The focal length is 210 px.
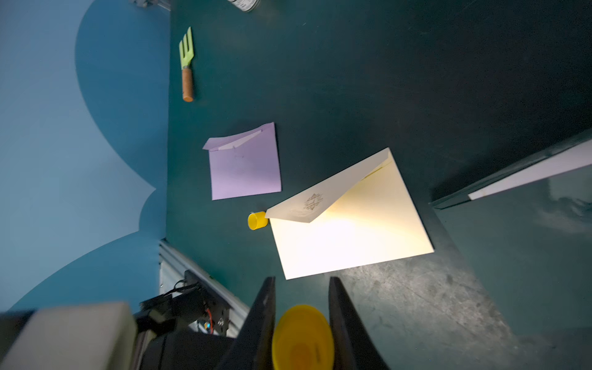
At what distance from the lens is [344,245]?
0.271 m

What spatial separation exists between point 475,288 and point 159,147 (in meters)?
0.756

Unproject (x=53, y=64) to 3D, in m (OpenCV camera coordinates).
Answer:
(-0.553, -0.229, 0.469)

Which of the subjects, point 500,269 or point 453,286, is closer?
point 500,269

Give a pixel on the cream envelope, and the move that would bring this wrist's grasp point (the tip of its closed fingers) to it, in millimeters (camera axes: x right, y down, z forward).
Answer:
(352, 230), offset (67, 17, 171)

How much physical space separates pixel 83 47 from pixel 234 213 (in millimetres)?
539

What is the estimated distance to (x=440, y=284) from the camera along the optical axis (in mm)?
209

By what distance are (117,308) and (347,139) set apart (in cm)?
25.3

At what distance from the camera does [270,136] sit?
1.161 feet

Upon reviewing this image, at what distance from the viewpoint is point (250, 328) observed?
7.3 cm

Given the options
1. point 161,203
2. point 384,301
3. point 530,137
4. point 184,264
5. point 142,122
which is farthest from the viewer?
point 161,203

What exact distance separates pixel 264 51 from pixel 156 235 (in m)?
0.615

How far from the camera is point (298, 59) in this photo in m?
0.318

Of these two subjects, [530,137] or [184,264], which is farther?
[184,264]

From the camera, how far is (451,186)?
0.664 ft

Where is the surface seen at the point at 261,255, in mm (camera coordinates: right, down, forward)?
(-61, 138, 371)

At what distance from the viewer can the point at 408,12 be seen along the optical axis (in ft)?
0.739

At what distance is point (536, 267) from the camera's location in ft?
0.553
